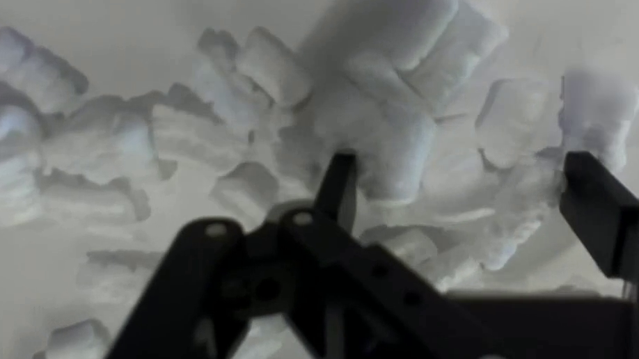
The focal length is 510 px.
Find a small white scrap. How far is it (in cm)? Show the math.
Location: (509, 121)
Edge pixels: (492, 164), (525, 77)
Span in the image = √((525 − 492)² + (164 − 77)²) = 93 px
Physical span ≈ 3.0 cm
Distance = focal length × physical span ÷ span in the image = 510 × 3.0 ÷ 93 = 16.5 cm
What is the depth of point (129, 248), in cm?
17.2
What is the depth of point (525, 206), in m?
0.165
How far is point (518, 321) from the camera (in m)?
0.089
